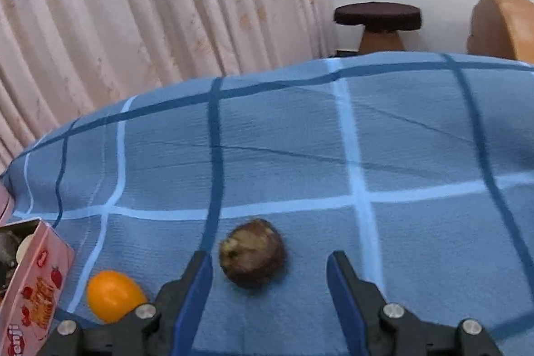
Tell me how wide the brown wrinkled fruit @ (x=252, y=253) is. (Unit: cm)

About 3.7 centimetres, judging by the image.

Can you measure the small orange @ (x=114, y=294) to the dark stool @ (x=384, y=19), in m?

Around 1.885 metres.

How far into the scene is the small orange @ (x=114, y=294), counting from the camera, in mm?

138 millimetres from the camera.

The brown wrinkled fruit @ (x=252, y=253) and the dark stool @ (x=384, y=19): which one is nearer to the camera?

It's the brown wrinkled fruit.

